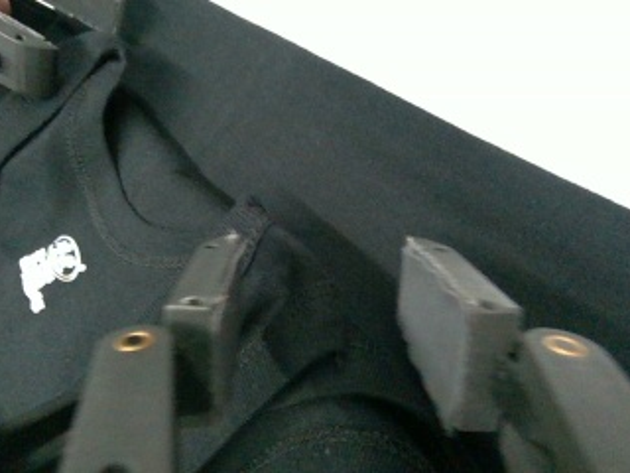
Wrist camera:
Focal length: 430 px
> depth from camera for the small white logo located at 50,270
0.166 m
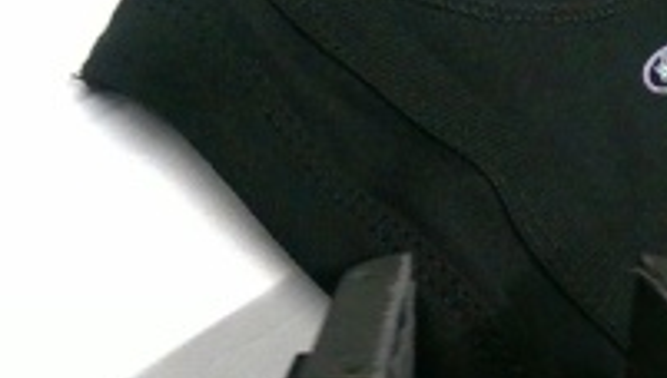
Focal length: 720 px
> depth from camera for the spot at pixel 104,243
0.113 m
